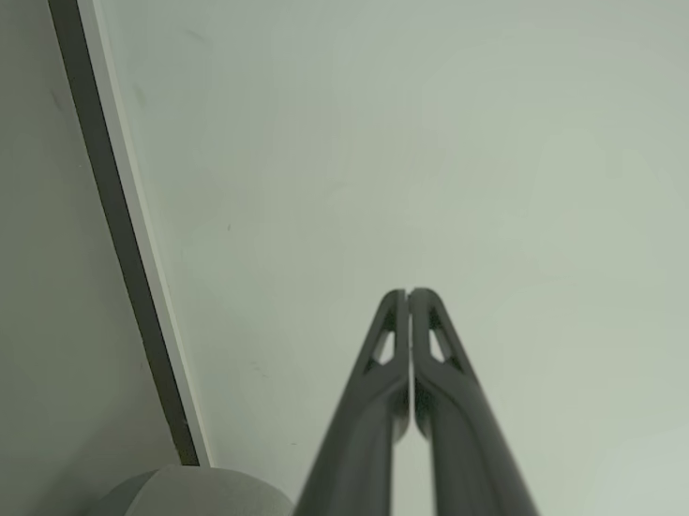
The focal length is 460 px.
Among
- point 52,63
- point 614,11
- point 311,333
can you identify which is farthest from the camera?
point 311,333

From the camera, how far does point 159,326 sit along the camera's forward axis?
83.7 centimetres

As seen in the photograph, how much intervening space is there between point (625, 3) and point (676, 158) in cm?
22.1

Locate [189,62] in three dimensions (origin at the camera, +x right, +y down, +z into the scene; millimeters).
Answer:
(-207, -266, 650)

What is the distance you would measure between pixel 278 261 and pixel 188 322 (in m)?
0.213

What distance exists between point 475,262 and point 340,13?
1.315 feet

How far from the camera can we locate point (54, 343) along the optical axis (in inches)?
26.30

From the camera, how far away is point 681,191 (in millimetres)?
604

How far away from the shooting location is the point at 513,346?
2.487 ft

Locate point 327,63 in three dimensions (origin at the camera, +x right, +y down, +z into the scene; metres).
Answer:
(-0.021, -0.261, 0.622)

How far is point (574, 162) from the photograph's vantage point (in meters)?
0.617

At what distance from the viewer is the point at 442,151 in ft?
2.110

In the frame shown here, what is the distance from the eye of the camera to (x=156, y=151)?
71.3cm

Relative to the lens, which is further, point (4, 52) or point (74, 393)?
point (74, 393)

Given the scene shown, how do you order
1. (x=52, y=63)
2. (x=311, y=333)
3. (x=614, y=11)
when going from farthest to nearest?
(x=311, y=333), (x=52, y=63), (x=614, y=11)

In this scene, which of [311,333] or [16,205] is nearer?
[16,205]

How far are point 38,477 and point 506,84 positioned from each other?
81.4cm

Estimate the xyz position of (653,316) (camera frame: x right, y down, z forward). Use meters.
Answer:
(0.506, 0.097, 0.691)

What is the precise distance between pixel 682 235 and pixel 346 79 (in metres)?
0.544

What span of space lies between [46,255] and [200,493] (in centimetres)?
40.6

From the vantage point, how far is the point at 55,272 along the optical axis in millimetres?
670

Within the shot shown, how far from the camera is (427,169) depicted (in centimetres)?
65.7

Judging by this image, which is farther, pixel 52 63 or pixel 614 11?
pixel 52 63
